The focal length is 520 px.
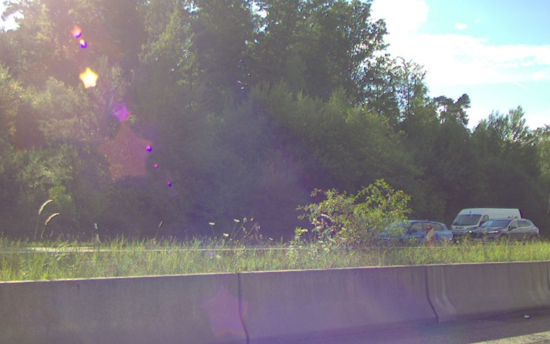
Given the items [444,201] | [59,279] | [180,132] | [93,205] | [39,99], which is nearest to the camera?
[59,279]

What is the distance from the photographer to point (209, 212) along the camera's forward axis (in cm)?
3157

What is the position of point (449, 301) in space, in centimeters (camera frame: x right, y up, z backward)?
(271, -198, -867)

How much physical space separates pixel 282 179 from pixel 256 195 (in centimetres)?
184

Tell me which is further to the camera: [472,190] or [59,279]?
[472,190]

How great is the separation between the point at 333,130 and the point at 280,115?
3.63m

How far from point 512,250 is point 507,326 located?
3.37 meters

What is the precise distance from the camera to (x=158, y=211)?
2967cm

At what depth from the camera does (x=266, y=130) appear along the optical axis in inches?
1371

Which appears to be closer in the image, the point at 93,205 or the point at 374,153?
the point at 93,205

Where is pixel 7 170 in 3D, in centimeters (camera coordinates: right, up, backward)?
(-1417, 16, -2615)

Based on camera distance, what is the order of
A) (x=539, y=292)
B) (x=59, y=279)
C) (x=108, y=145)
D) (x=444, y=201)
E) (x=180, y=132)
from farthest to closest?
1. (x=444, y=201)
2. (x=180, y=132)
3. (x=108, y=145)
4. (x=539, y=292)
5. (x=59, y=279)

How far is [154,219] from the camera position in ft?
94.7

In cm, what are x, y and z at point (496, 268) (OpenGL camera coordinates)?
(381, -164, -978)

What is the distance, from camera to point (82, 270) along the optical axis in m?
5.46

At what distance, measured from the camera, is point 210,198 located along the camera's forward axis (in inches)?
1281

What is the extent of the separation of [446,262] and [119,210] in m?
21.9

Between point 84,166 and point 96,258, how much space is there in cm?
2273

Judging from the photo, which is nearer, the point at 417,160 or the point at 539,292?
the point at 539,292

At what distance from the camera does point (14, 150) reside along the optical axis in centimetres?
3152

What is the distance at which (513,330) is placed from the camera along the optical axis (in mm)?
7573

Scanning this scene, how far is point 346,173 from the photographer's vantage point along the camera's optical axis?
3598 cm

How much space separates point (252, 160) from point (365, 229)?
2554cm
